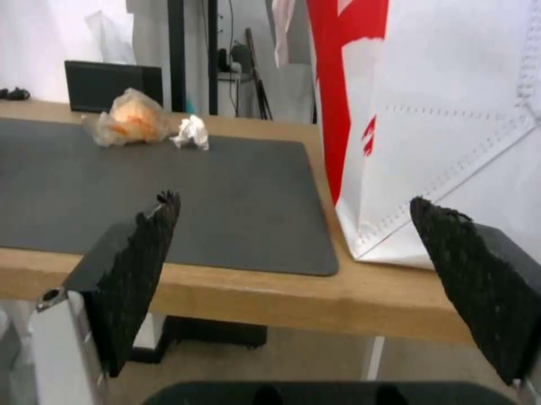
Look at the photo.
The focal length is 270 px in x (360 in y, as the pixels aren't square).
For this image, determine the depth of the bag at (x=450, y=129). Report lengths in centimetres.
The depth is 19.3 cm.
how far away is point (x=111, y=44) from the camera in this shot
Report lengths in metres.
Approximately 0.723 m.
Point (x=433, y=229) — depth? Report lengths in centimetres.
10.8 cm, roughly.
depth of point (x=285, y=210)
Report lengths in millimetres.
Point (x=285, y=210) sits about 302 mm away.
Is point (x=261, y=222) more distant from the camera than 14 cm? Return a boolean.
true
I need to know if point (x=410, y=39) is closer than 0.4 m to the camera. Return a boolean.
true
